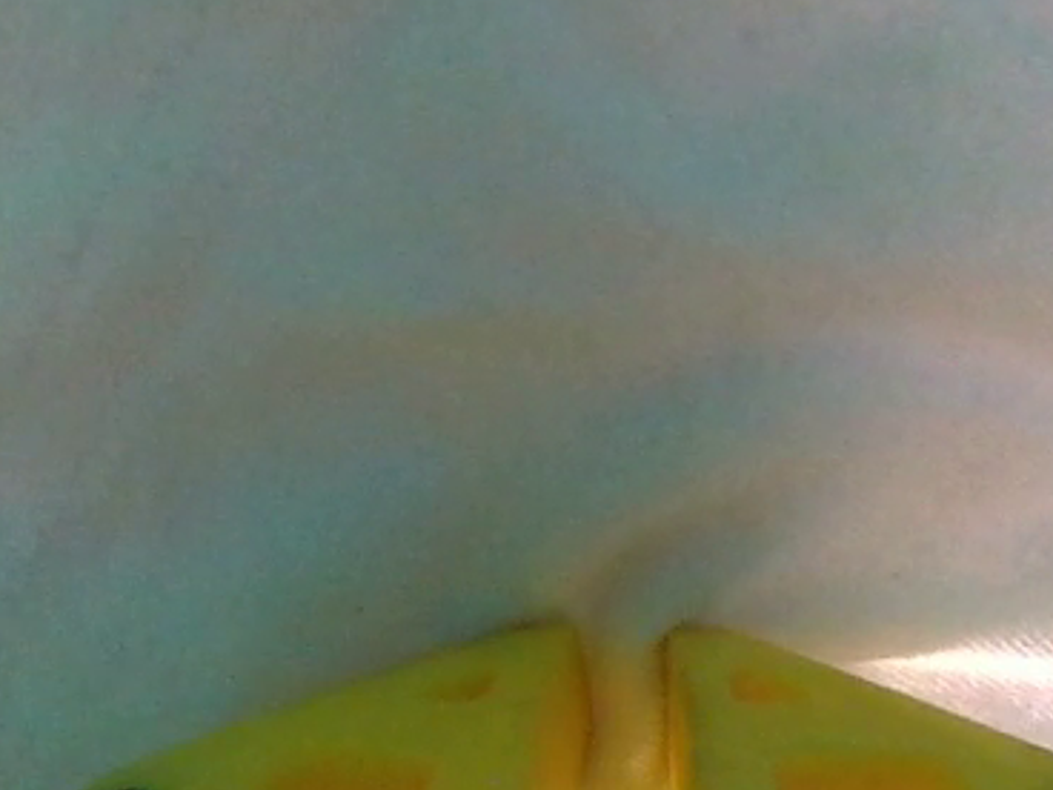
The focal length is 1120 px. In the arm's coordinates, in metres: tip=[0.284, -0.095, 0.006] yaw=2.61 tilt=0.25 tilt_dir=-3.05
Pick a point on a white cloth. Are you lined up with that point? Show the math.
White cloth: pixel (619, 691)
Spot straight below the gripper: (607, 682)
Error right in the image: about 0.000 m
Error up in the image: about 0.001 m
Image right, in the arm's axes = (cos(yaw), sin(yaw)) = (cos(2.61), sin(2.61)) = (-0.862, 0.507)
Image up, in the arm's axes = (-sin(yaw), cos(yaw)) = (-0.507, -0.862)
Move = error right * image right + error up * image up = 0.000 * (-0.862, 0.507) + 0.001 * (-0.507, -0.862) = (-0.001, -0.001) m
New position = tip + move = (0.284, -0.095) + (-0.001, -0.001) = (0.283, -0.096) m
Length of the move = sqrt((-0.001)^2 + (-0.001)^2) = 0.001 m
Lined up (within 0.02 m)? 0.001 < 0.02, so yes
